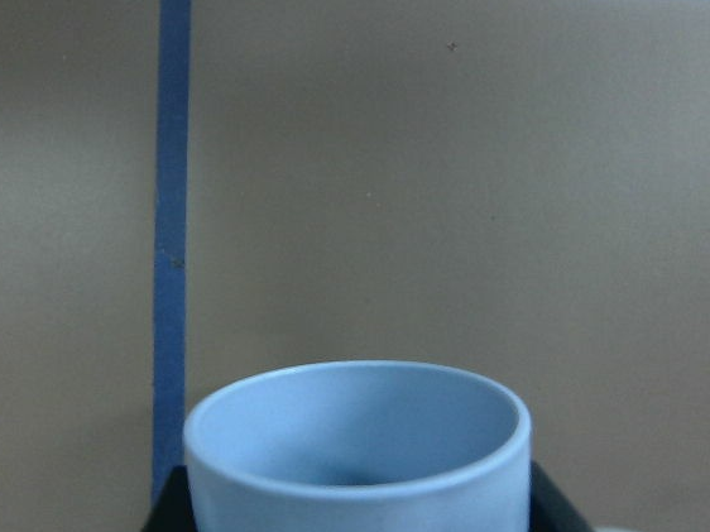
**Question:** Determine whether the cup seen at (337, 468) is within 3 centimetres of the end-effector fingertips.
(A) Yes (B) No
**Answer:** A

